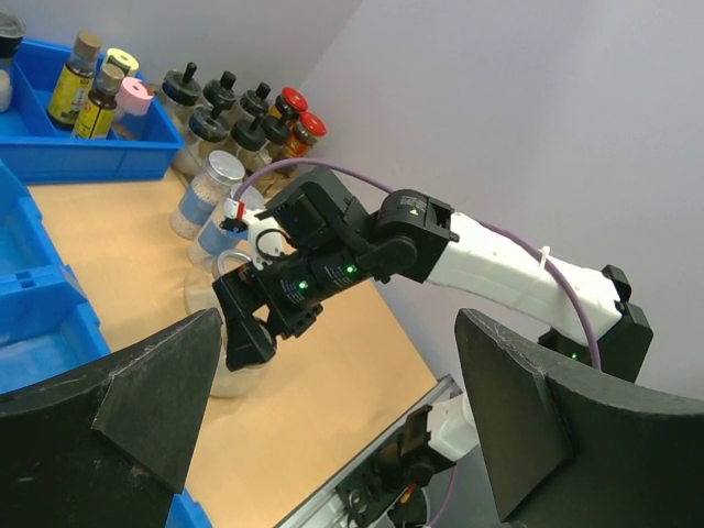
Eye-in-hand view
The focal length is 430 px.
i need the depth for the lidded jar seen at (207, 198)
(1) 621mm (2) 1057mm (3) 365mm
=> (1)
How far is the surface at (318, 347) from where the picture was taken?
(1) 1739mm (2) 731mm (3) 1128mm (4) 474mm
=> (2)
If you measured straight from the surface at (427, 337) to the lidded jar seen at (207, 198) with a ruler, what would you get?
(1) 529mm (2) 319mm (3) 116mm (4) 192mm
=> (1)
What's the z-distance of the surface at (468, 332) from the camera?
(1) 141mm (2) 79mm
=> (1)
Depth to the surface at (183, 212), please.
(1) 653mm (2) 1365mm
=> (1)
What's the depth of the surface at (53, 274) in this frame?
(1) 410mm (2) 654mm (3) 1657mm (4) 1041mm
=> (1)
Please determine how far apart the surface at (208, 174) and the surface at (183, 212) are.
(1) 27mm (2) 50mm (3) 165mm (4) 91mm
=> (4)
